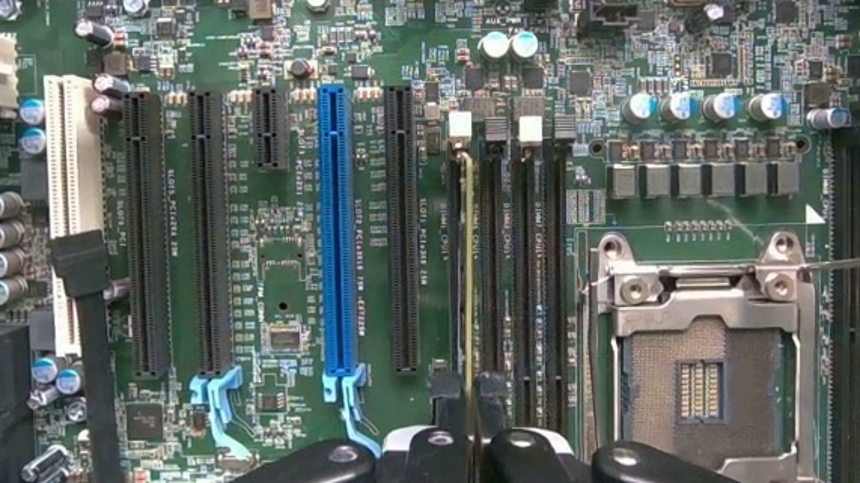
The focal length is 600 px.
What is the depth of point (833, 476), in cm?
19.5
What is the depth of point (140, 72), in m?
0.192
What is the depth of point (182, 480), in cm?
19.6
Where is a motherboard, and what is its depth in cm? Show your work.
Location: (365, 178)
Endpoints: (23, 251), (833, 219)
Span in pixels = sqrt((833 - 23)^2 + (251 - 219)^2) = 811 px
Physical span ≈ 26.7 cm
Distance = focal length * physical span / span in pixels = 600 * 26.7 / 811 = 19.8 cm
